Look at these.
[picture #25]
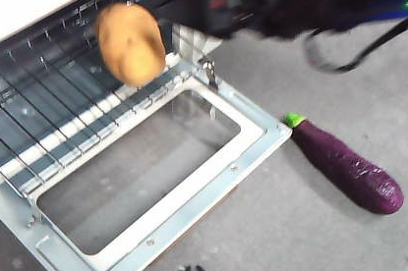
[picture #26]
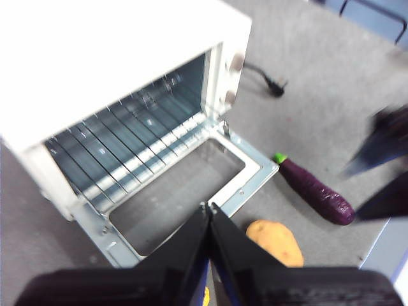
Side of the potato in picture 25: left.
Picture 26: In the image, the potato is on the right.
